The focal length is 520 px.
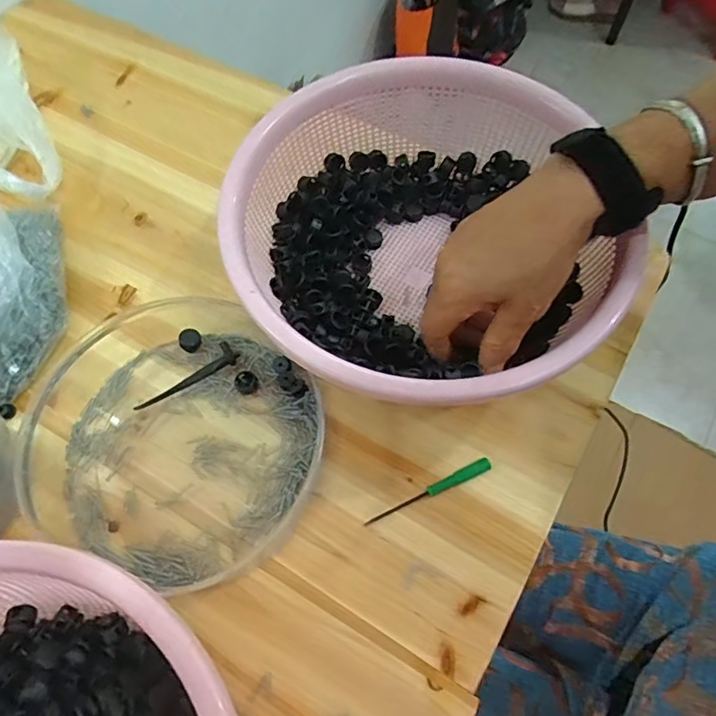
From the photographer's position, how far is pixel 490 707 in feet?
1.69

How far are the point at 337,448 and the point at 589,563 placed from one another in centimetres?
34.6

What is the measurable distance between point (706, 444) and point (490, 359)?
1.07 m

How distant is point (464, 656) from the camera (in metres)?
0.33

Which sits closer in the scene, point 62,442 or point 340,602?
point 340,602

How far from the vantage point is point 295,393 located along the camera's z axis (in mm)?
397

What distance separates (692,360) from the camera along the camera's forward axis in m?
1.22

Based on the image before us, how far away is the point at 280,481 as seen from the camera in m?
0.37

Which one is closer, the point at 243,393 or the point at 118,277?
the point at 243,393

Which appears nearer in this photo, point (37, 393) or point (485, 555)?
point (485, 555)

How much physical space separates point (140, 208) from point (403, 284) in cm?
26.1

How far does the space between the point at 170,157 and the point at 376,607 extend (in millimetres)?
451

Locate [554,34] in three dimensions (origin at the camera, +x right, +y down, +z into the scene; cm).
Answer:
(66.7, -110.0, 178.3)

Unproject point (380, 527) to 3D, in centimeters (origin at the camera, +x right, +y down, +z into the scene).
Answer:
(1.6, 11.8, 36.6)

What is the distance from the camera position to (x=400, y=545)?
362mm

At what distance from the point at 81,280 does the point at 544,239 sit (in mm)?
388

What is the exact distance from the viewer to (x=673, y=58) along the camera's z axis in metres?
1.59

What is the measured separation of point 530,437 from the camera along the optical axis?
0.39 metres

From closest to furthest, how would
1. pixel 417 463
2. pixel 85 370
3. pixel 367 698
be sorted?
pixel 367 698
pixel 417 463
pixel 85 370

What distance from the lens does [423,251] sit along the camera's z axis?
0.46 metres

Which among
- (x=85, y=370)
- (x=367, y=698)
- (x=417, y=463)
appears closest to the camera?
(x=367, y=698)

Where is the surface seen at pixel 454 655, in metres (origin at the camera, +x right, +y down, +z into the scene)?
(0.062, 0.189, 0.334)

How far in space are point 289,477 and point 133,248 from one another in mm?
261
